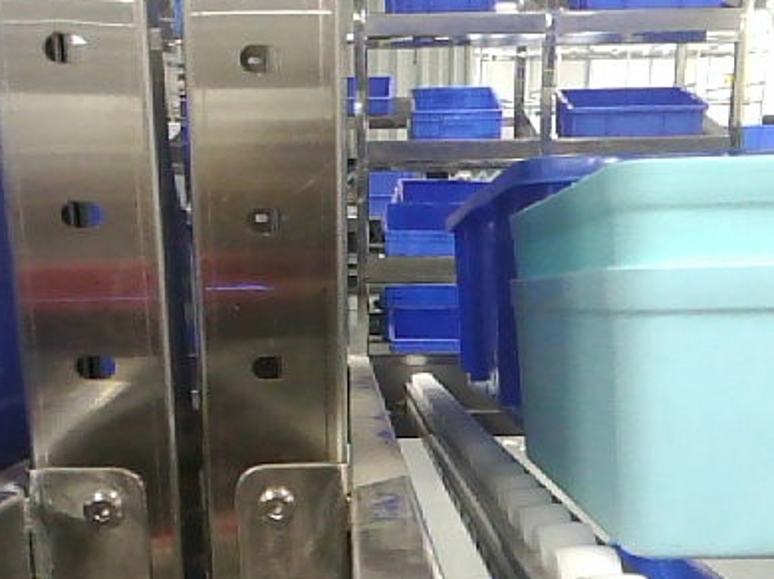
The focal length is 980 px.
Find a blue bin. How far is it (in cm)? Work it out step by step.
Pixel: (761, 344)
Endpoints: (748, 158), (753, 554)
Span in pixels = √((753 − 748)² + (554 − 158)²) = 396 px
Real span ≈ 13.4 cm
Distance = focal length × real span / span in pixels = 980 × 13.4 / 396 = 33.2 cm
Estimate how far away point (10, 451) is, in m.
0.46
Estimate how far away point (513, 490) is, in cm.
47.3
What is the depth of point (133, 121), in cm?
30.1
